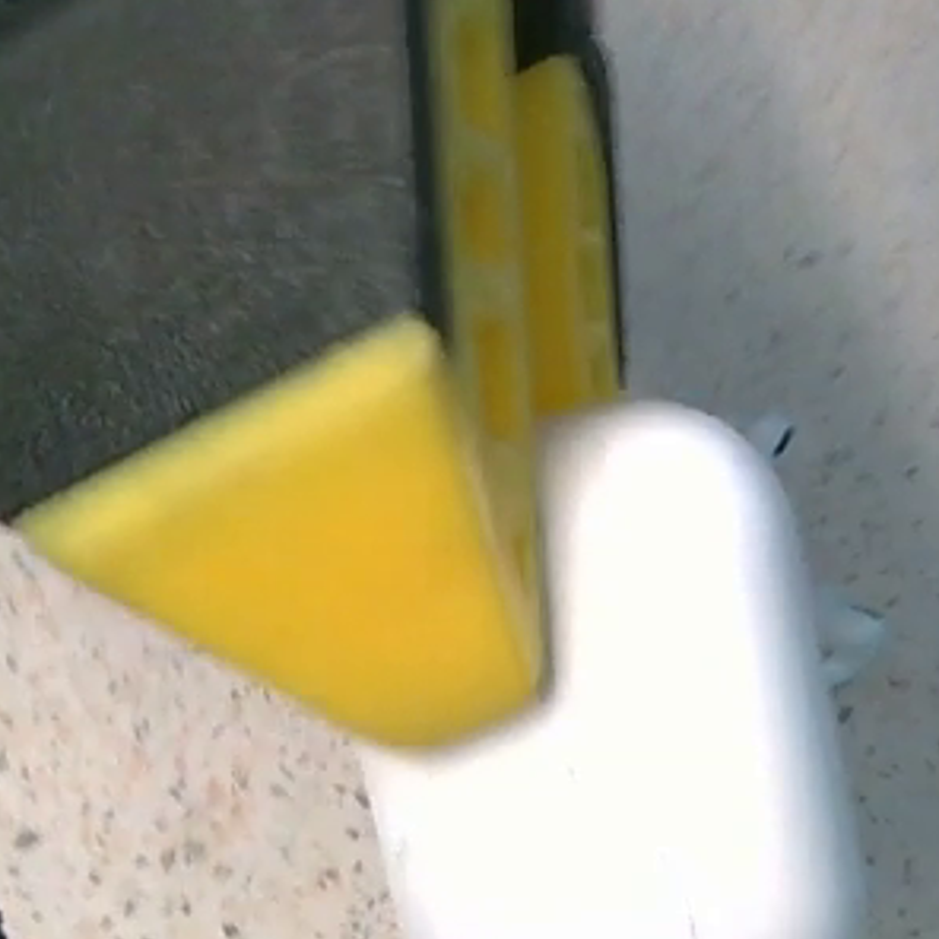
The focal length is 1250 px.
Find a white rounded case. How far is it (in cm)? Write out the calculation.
Location: (629, 810)
Edges: (369, 778), (828, 696)
Span in pixels = sqrt((828 - 369)**2 + (778 - 696)**2) = 466 px
Actual span ~ 4.1 cm
Depth = focal length * actual span / span in pixels = 1250 * 4.1 / 466 = 11.0 cm
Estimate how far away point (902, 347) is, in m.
0.36
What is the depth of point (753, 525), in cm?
10.5
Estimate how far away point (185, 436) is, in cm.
8.5
